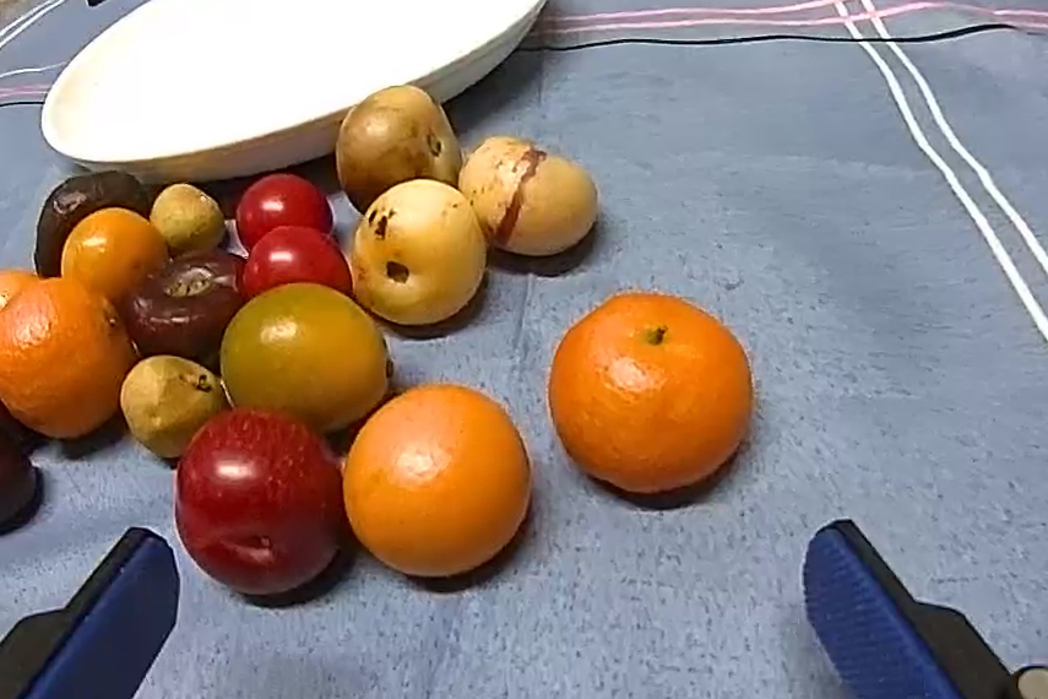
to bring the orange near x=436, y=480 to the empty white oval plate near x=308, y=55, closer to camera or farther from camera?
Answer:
Farther
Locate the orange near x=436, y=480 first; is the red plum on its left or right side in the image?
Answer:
Left
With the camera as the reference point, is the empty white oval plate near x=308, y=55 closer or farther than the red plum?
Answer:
Farther
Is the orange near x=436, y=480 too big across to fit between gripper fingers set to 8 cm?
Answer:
No
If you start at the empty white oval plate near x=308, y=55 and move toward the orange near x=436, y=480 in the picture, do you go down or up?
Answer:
Down
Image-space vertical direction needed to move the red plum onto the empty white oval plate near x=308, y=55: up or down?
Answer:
Up
